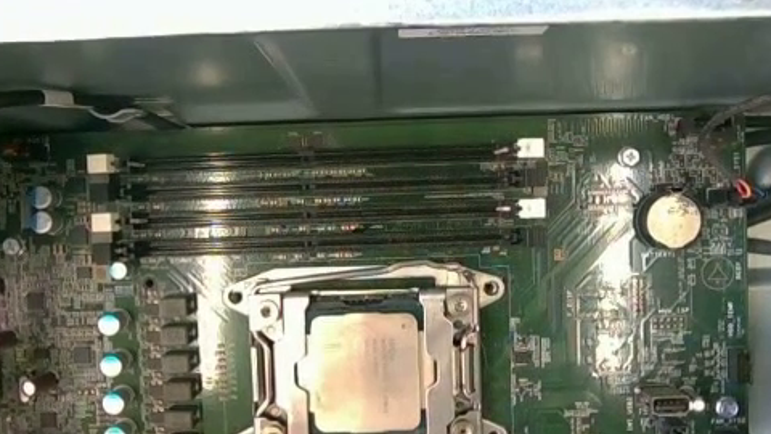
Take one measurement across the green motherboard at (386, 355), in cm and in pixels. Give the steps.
True span ~ 27.8 cm
Edges: (1, 372), (744, 340)
Span in the image = sqrt((744 - 1)**2 + (372 - 340)**2) = 744 px
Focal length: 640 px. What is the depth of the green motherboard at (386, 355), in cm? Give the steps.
Distance = focal length * true span / span in the image = 640 * 27.8 / 744 = 23.9 cm
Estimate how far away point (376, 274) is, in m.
0.232
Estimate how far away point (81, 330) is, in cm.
23.5
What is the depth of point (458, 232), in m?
0.233
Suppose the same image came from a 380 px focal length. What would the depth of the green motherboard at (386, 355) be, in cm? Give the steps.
Distance = focal length * true span / span in the image = 380 * 27.8 / 744 = 14.2 cm
